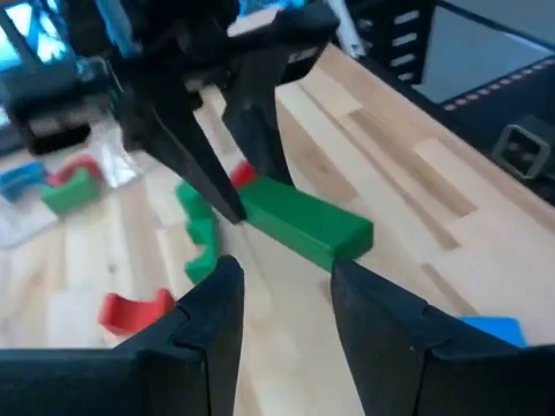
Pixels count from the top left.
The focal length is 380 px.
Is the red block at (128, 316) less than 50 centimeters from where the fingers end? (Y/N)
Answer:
Y.
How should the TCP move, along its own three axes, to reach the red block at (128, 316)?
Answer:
Left by 12.6 centimeters / down by 15.5 centimeters / forward by 19.8 centimeters.
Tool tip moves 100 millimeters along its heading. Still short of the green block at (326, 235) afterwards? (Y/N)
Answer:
N.
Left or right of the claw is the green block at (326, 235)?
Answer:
right
